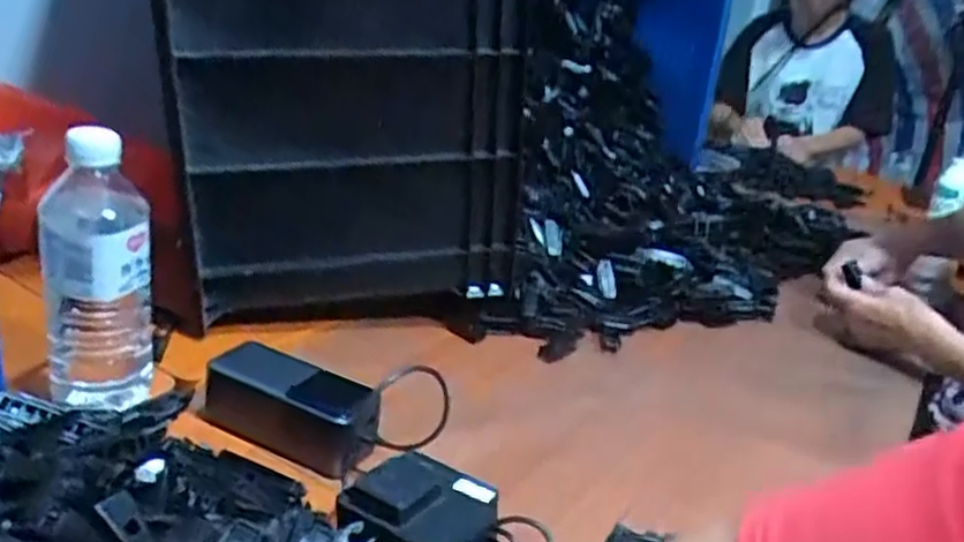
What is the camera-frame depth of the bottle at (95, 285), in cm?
58.0
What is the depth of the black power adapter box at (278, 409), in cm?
57.8
